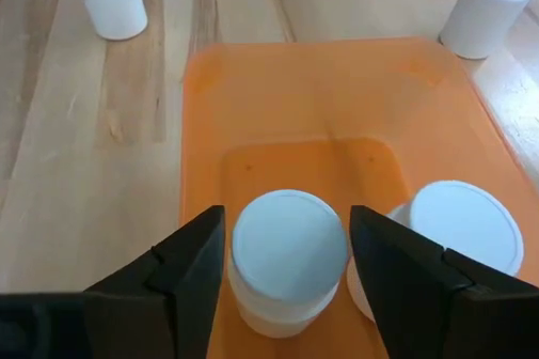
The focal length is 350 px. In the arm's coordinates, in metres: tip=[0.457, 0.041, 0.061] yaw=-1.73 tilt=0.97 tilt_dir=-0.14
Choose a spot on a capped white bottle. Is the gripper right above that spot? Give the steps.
Capped white bottle: at (286, 246)
Where the gripper would land: (295, 226)
Gap right in the image: about -0.003 m
Gap up in the image: about -0.009 m
Image right, in the arm's axes = (cos(yaw), sin(yaw)) = (cos(-1.73), sin(-1.73)) = (-0.159, -0.987)
Image up, in the arm's axes = (-sin(yaw), cos(yaw)) = (0.987, -0.159)
Move = gap right * image right + gap up * image up = -0.003 * (-0.159, -0.987) + (-0.009) * (0.987, -0.159) = (-0.008, 0.004) m
Target = tip + move = (0.457, 0.041) + (-0.008, 0.004) = (0.449, 0.045) m
Length of the move = sqrt((-0.008)^2 + 0.004^2) = 0.009 m
Lined up (within 0.02 m)? 0.009 < 0.02, so yes
